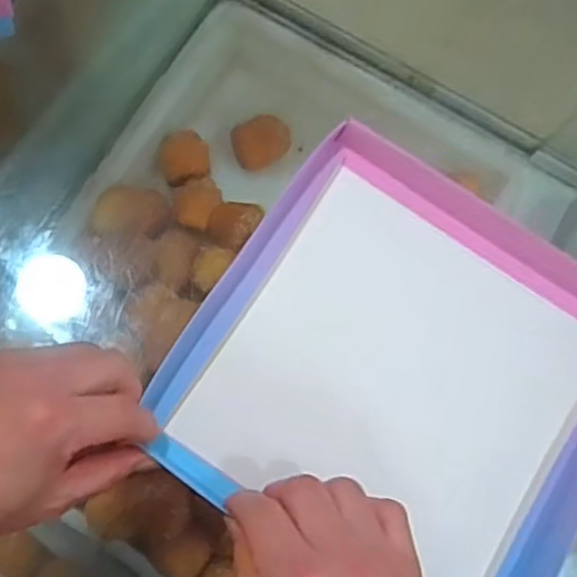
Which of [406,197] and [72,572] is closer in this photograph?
[406,197]

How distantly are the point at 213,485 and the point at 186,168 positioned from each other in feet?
1.50

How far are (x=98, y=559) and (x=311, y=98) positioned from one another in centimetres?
53.5

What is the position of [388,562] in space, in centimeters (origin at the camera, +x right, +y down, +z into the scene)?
(4.4, 12.8, 33.5)

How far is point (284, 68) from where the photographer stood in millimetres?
804

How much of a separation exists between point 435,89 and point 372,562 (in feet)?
2.18

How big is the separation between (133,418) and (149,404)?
4.7 centimetres

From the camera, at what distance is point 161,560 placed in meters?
0.60

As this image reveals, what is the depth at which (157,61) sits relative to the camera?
31.87 inches

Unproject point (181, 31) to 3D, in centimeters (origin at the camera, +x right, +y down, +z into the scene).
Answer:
(-13.1, -30.5, 82.3)

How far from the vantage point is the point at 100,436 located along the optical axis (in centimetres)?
33.0

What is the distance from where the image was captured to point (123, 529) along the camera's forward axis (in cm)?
57.5

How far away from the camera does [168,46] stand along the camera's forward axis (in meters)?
0.81

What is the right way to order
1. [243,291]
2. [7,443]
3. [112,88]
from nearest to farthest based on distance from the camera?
[7,443], [243,291], [112,88]

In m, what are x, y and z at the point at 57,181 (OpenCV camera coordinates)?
(-0.261, -0.120, 0.757)

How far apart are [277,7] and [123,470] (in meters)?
0.69

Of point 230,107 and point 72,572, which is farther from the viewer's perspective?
point 230,107

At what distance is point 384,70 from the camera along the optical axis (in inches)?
34.43

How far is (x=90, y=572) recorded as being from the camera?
60.2 centimetres

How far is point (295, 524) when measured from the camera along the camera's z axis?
0.34 meters

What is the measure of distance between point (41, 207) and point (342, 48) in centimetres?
41.6

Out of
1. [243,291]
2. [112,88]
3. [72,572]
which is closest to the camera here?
[243,291]

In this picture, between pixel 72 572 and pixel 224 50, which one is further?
pixel 224 50
